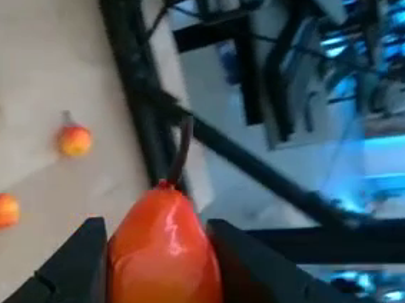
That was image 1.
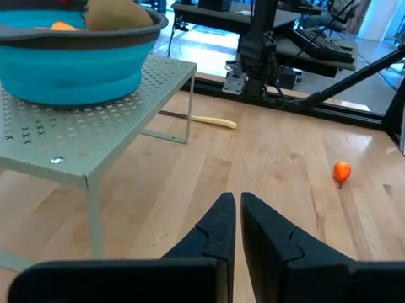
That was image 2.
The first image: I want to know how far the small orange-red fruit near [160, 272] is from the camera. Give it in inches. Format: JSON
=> {"estimate_in": 3.5}
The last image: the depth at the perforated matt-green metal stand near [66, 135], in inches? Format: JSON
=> {"estimate_in": 9.2}
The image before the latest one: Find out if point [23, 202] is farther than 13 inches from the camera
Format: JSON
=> {"estimate": true}
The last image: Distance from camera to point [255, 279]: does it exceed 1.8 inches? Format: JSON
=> {"estimate": true}
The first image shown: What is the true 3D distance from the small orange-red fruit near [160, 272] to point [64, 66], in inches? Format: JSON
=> {"estimate_in": 17.2}
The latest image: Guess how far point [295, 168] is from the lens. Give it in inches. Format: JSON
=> {"estimate_in": 19.9}
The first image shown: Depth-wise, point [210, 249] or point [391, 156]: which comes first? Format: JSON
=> {"estimate": "point [210, 249]"}
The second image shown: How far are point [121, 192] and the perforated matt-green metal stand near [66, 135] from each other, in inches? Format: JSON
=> {"estimate_in": 7.1}
